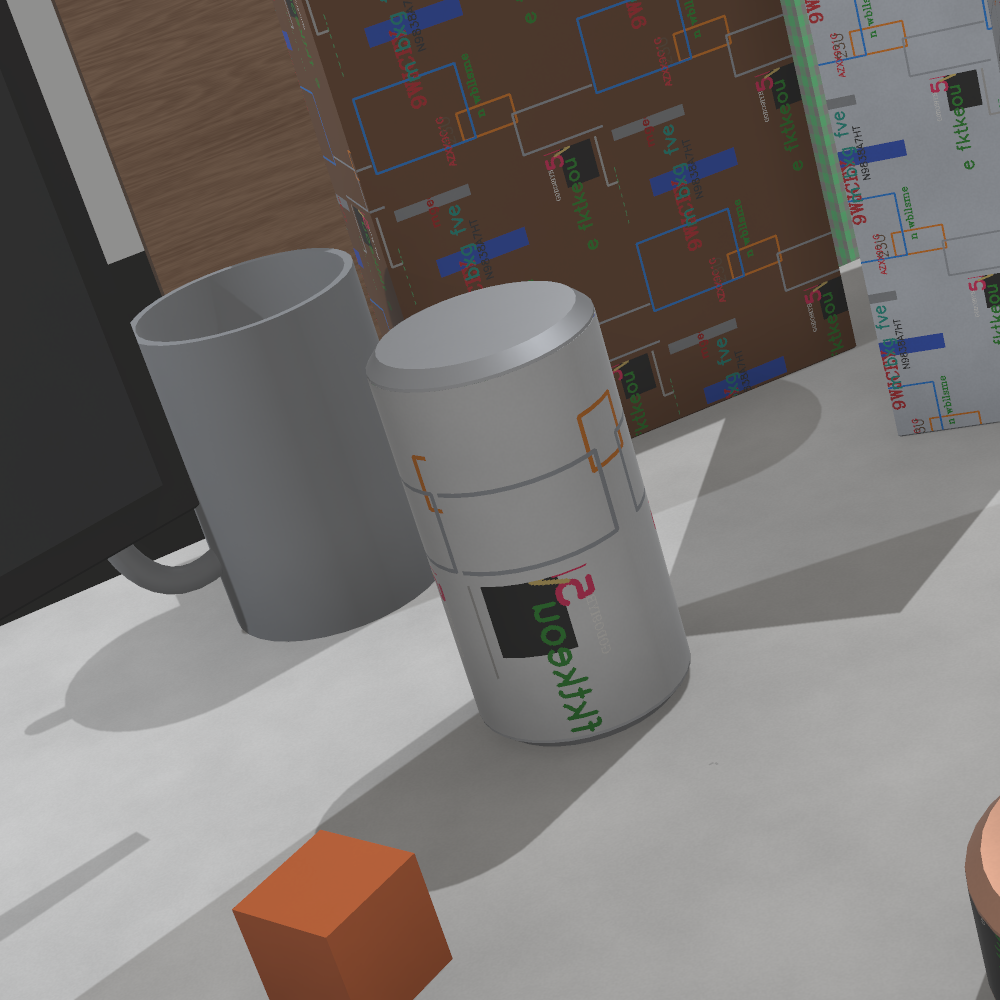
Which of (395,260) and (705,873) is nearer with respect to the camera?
(705,873)

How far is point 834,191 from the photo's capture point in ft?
7.719

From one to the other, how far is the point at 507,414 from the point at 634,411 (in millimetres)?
235

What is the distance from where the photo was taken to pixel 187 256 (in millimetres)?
2513

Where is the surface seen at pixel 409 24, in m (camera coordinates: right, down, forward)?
(-0.031, -0.164, 0.671)

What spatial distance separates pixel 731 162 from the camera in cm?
72.5

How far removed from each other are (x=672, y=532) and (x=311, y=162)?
1.949 meters

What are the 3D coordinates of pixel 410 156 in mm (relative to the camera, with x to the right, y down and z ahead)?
(-32, -121, 686)

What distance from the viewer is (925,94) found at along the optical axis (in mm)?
626

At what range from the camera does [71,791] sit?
0.623 m

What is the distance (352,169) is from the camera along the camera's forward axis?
68.7 centimetres

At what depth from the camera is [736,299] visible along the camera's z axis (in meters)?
0.744

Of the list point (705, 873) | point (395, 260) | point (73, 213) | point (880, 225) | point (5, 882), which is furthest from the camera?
point (395, 260)

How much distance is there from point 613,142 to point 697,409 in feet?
0.364

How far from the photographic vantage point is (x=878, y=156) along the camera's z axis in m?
0.639

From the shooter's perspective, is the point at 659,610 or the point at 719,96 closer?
the point at 659,610

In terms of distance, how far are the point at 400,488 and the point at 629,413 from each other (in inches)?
4.59
